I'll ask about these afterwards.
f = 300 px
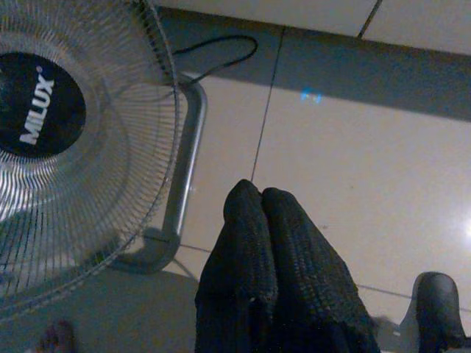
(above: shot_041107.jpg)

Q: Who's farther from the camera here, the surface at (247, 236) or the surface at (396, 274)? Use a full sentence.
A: Of the surface at (247, 236) and the surface at (396, 274), the one with the larger depth is the surface at (396, 274).
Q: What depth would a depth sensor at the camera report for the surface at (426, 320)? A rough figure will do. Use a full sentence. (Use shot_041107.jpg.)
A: In camera coordinates, the surface at (426, 320) has a depth of 0.56 meters.
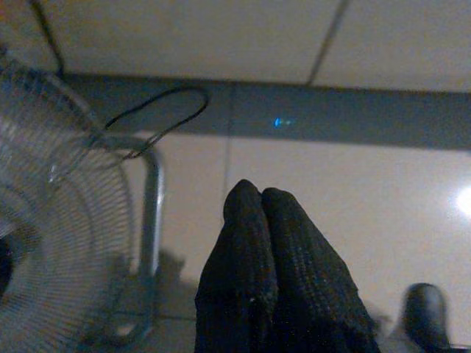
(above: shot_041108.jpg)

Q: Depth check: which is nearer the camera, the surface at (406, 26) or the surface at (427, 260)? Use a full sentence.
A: Between the surface at (406, 26) and the surface at (427, 260), the one more in the foreground is the surface at (406, 26).
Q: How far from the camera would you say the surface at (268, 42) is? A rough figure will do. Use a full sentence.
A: The distance from the camera to the surface at (268, 42) comes out to 0.45 meters.
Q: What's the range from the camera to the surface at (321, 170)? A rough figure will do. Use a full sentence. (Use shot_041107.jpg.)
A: Relative to the camera, the surface at (321, 170) sits at a depth of 0.62 meters.
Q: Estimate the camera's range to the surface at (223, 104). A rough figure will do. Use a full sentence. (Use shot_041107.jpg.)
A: The range from the camera to the surface at (223, 104) is 0.65 meters.
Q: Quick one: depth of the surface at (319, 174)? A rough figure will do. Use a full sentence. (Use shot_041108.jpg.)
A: From where the picture was taken, the surface at (319, 174) is about 0.61 meters away.
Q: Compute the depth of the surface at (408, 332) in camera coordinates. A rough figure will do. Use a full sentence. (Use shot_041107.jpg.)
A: The surface at (408, 332) sits 0.57 meters from the camera.
